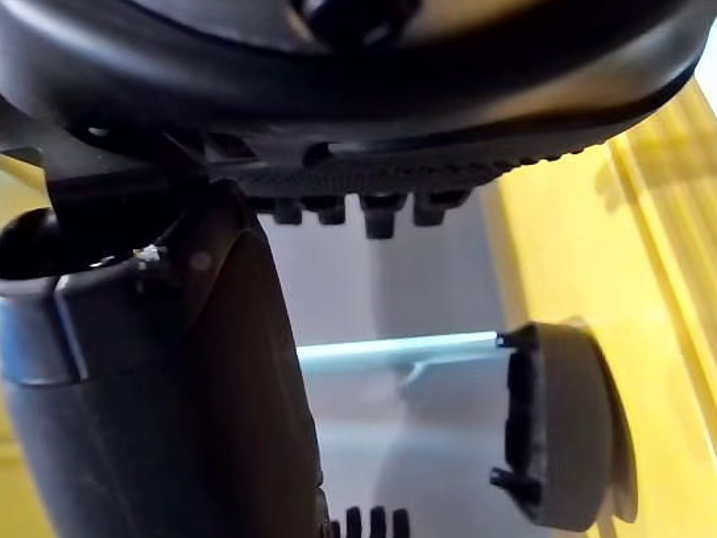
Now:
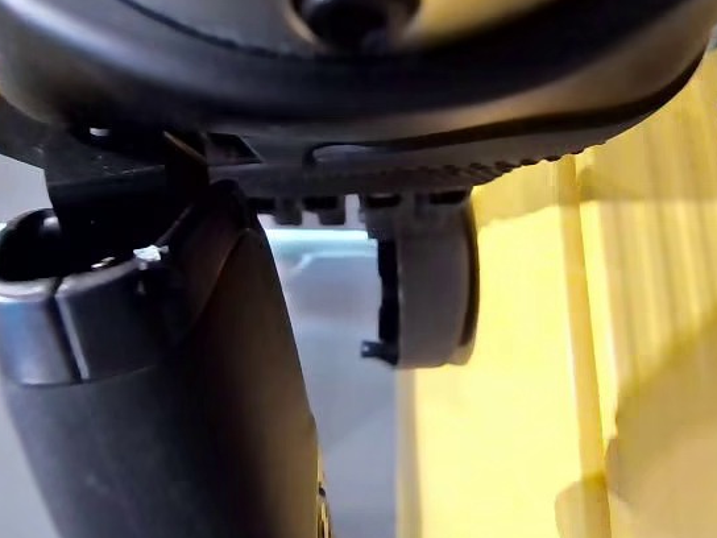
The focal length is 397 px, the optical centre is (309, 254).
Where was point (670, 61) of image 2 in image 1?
on the gripper
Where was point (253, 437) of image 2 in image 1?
on the gripper
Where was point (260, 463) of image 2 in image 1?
on the gripper
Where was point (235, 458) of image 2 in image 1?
on the gripper
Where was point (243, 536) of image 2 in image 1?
on the gripper
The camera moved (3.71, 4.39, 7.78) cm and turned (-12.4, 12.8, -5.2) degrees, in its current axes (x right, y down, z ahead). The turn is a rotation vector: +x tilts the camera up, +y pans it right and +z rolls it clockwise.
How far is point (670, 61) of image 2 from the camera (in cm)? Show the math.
Same point in image 1: it moves with the camera, so can't triangulate
Estimated depth ≈ 5.5 cm
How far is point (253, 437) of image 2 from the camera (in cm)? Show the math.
Same point in image 1: it moves with the camera, so can't triangulate
Estimated depth ≈ 6.5 cm
